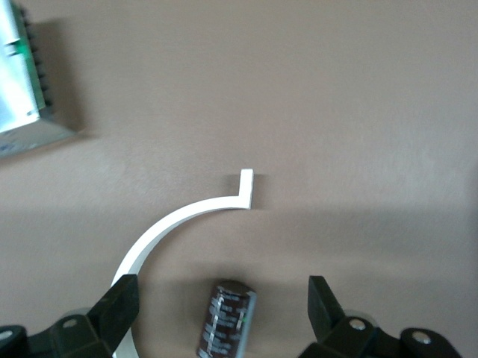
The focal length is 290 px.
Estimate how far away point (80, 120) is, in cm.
21.5
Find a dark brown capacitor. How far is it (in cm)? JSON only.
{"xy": [225, 317], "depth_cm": 17.5}
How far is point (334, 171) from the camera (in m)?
0.21
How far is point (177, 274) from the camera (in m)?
0.21
